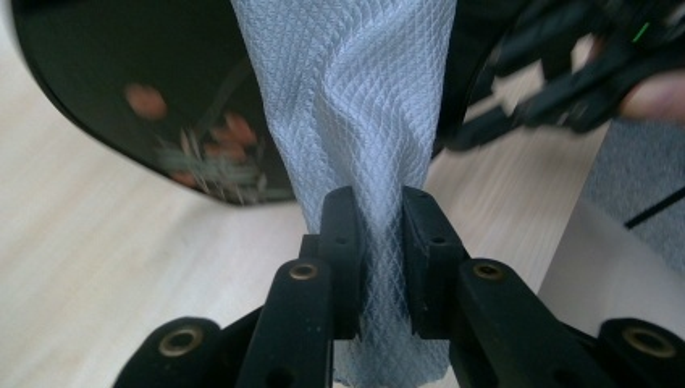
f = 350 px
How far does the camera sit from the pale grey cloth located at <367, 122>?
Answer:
roughly 8.4 cm
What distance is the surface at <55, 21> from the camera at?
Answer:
roughly 11.5 cm
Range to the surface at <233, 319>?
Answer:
roughly 23.6 cm
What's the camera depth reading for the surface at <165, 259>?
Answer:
roughly 24.5 cm
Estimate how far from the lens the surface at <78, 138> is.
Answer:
roughly 26.6 cm
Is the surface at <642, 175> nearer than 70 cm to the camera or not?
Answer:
no
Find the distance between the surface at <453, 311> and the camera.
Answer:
roughly 7.1 cm
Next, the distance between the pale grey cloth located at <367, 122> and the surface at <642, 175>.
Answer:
roughly 127.0 cm
